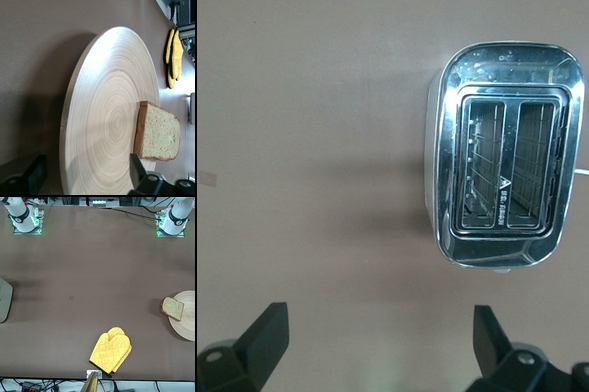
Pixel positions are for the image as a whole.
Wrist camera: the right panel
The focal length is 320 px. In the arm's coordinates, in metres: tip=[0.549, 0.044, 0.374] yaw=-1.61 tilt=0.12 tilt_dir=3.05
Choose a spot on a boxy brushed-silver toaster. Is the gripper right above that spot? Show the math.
Boxy brushed-silver toaster: at (505, 156)
Spot straight below the gripper: (397, 179)
Error right in the image ≈ 0.121 m
Error up in the image ≈ 0.059 m
Image right, in the arm's axes = (cos(yaw), sin(yaw)) = (cos(-1.61), sin(-1.61)) = (-0.039, -0.999)
Image up, in the arm's axes = (-sin(yaw), cos(yaw)) = (0.999, -0.039)
Move = error right · image right + error up · image up = 0.121 · (-0.039, -0.999) + 0.059 · (0.999, -0.039) = (0.054, -0.123) m
Target = tip + move = (0.549, 0.044) + (0.054, -0.123) = (0.603, -0.079) m
Distance to move = √(0.054² + (-0.123)²) = 0.134 m
Lined up (within 0.02 m)? 0.134 ≥ 0.02, so no
